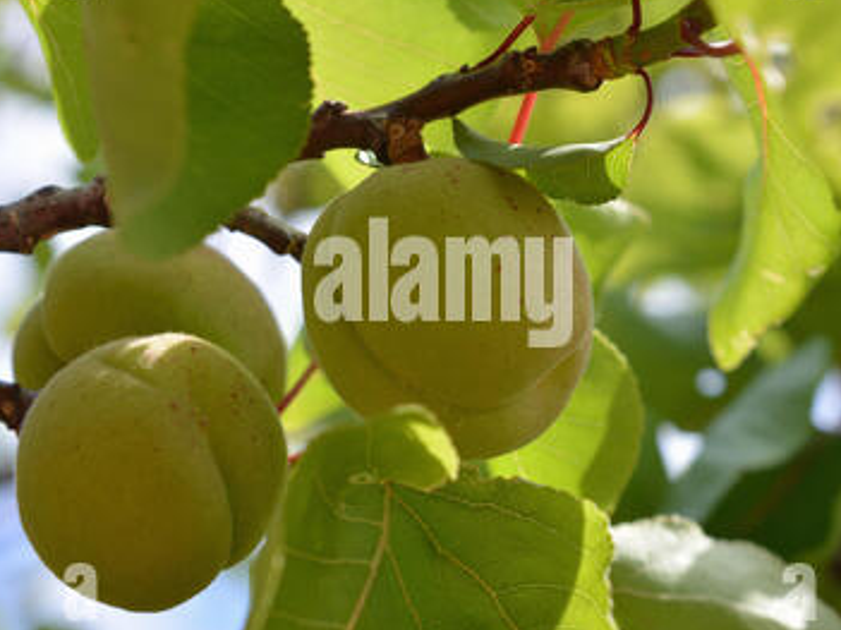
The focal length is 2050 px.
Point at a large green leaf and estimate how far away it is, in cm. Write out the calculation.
Position in the image: (425, 549)
Edge pixels: (271, 535), (602, 568)
Span in the image = √((602 - 271)² + (568 - 535)²) = 333 px
Real span ≈ 4.9 cm
Distance from the camera = focal length · real span / span in the image = 2050 · 4.9 / 333 = 30.2 cm
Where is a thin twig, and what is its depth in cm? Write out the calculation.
Position in the image: (497, 82)
Edge pixels: (300, 154), (712, 20)
Span in the image = √((712 - 300)² + (154 - 20)²) = 433 px
Real span ≈ 6.4 cm
Distance from the camera = focal length · real span / span in the image = 2050 · 6.4 / 433 = 30.3 cm
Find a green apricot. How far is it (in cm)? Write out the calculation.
Position in the image: (449, 350)
Edge pixels: (379, 171), (518, 446)
Span in the image = √((518 - 379)² + (446 - 171)²) = 308 px
Real span ≈ 4.4 cm
Distance from the camera = focal length · real span / span in the image = 2050 · 4.4 / 308 = 29.3 cm
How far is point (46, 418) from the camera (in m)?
0.297
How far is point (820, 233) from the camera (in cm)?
33.0
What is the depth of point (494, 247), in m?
0.288
